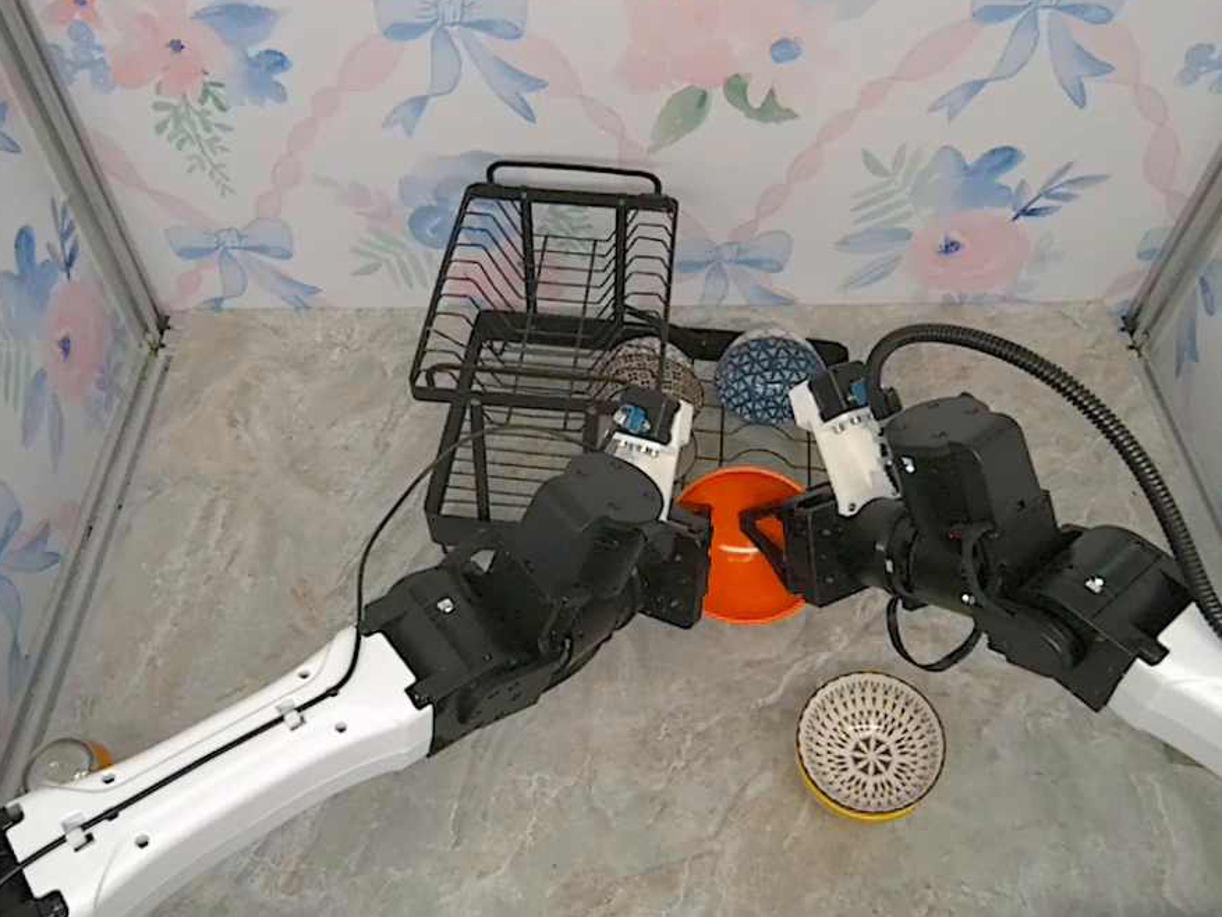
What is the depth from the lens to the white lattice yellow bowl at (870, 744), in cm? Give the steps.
True span ≈ 11.8 cm
Edge pixels: (870, 669), (870, 820)
Apparent span = 820 − 669 = 151 px
Focal length ≈ 1040 px
Depth = focal length × true span ÷ apparent span = 1040 × 11.8 ÷ 151 = 81.3 cm
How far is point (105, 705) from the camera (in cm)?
92.5
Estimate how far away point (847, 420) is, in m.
0.650
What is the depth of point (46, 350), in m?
1.054
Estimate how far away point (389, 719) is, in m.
0.484
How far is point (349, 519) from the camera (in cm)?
106.2
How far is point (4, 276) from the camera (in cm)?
97.7
